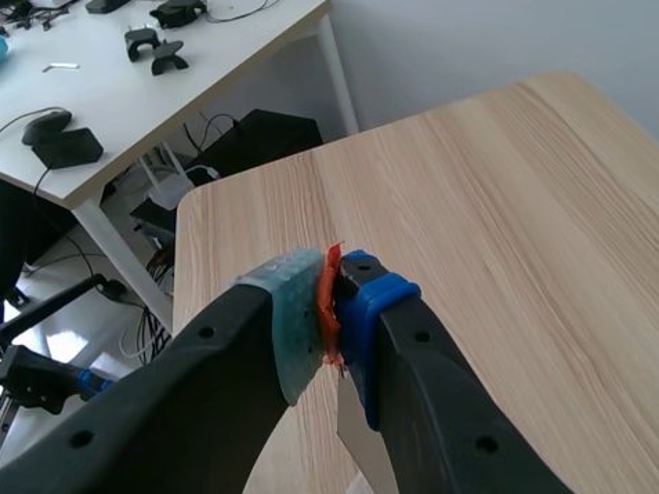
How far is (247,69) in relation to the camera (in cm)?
104.8

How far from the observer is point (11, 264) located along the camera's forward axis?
4.132 ft

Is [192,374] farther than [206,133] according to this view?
No

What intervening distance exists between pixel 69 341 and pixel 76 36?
2.877ft

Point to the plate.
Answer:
(364, 461)

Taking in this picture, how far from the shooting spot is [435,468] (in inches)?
2.53

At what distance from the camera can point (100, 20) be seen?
4.773ft

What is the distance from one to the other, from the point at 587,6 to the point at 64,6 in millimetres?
1471

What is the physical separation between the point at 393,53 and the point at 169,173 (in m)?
0.578

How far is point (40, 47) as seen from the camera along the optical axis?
56.34 inches

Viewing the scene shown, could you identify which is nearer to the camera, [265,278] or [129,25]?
[265,278]

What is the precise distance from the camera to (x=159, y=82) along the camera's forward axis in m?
1.071

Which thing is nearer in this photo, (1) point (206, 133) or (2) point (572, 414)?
(2) point (572, 414)

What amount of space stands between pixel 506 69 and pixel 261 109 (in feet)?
2.313

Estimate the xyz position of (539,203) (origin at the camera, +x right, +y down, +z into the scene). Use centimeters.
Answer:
(23.5, -4.9, 58.6)

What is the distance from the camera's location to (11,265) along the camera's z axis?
49.58 inches

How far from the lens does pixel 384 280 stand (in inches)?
4.21

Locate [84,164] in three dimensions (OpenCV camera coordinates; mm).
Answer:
(-399, -134, 927)
